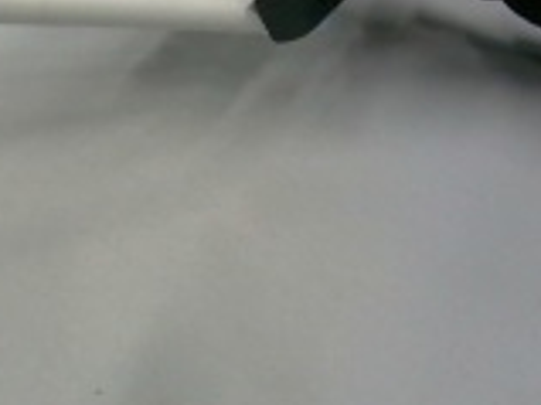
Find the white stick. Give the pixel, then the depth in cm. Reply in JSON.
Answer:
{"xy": [86, 5], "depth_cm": 19.3}

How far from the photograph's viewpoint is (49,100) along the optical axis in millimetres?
250

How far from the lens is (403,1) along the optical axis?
1.313ft

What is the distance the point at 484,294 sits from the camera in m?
0.268

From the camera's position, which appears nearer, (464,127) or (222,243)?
(222,243)

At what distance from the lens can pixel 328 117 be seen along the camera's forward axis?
0.305 m

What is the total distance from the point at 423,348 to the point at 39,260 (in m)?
0.118

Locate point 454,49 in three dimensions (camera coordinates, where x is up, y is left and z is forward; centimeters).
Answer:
(7.6, -8.9, 38.3)

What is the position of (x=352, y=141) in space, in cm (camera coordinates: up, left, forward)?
(2.4, -3.1, 29.9)

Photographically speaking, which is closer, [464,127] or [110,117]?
[110,117]

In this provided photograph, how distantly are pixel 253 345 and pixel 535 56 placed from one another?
265mm

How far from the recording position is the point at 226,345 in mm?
212

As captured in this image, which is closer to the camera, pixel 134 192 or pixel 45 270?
pixel 45 270

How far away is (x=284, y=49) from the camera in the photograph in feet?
1.076

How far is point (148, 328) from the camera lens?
204 millimetres

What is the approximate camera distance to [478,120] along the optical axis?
1.126 ft

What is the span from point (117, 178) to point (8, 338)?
2.76 inches

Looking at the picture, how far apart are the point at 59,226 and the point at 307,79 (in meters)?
0.142
